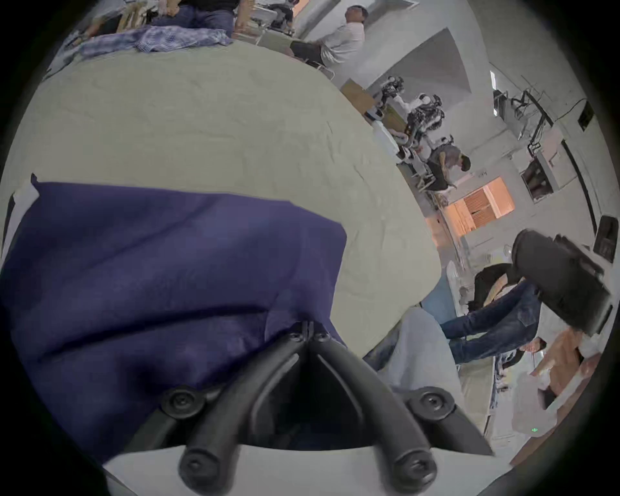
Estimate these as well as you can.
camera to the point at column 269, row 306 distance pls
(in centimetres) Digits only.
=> 13.4
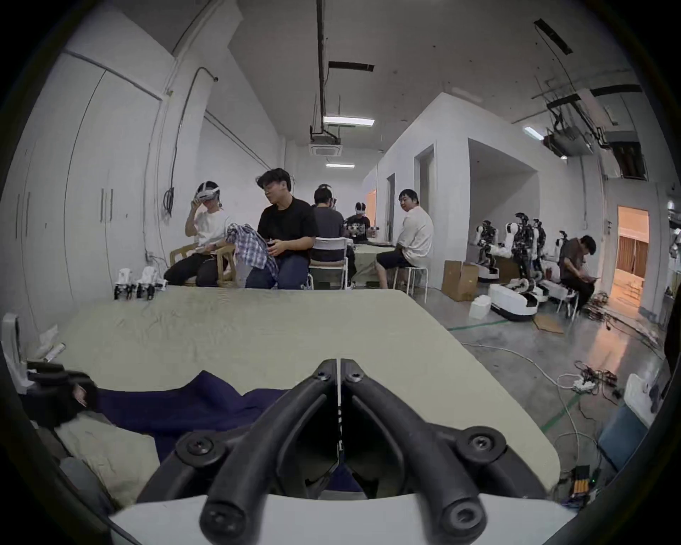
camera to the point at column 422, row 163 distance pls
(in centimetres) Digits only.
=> 343.1
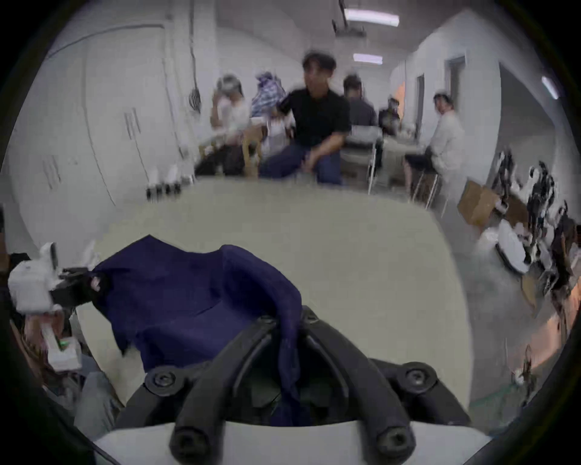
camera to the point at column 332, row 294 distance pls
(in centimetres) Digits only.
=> 42.0
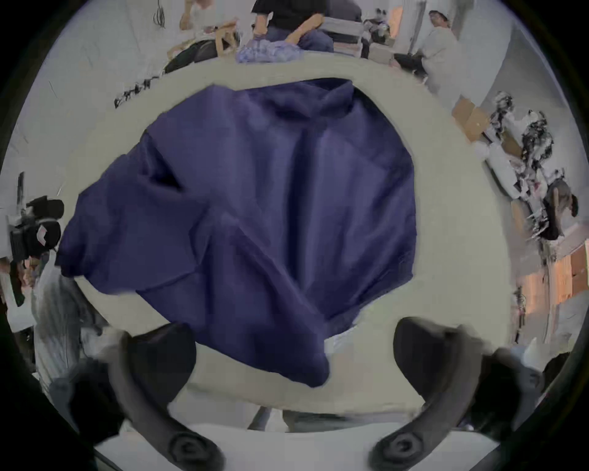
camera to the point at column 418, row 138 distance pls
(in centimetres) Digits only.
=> 25.1
